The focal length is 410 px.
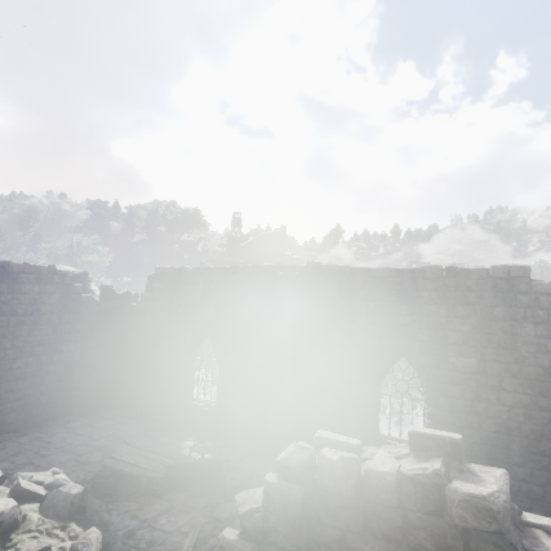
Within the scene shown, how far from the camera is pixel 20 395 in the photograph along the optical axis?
16573 mm

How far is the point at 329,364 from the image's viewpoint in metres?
15.0

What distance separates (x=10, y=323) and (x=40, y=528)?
9395 mm

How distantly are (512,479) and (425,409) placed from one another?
9.68 ft

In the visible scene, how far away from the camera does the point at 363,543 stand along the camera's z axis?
4.54 m

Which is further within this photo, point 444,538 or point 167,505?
point 167,505

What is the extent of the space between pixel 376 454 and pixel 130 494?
966 cm

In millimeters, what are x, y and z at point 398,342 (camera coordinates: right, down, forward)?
(4131, 2276, 13852)

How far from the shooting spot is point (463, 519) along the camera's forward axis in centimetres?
402

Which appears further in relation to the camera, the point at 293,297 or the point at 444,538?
the point at 293,297

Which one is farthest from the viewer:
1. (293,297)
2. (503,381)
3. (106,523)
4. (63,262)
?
(63,262)

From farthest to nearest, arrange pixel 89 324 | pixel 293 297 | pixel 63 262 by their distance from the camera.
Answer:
1. pixel 63 262
2. pixel 89 324
3. pixel 293 297

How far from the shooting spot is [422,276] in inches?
533

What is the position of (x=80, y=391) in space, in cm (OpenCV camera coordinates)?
(-880, 528, 1891)

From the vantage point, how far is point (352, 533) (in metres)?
4.60

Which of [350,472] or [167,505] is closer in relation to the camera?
[350,472]

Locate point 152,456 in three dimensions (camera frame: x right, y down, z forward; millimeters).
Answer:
(-3840, 5696, 13126)

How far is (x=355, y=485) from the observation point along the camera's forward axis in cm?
454

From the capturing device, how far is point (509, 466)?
39.7 ft

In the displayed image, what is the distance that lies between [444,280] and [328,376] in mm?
5253

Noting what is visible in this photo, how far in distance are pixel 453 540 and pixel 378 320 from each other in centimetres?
1030

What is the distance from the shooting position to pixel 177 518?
10.7 metres

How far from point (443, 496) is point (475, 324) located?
970 centimetres
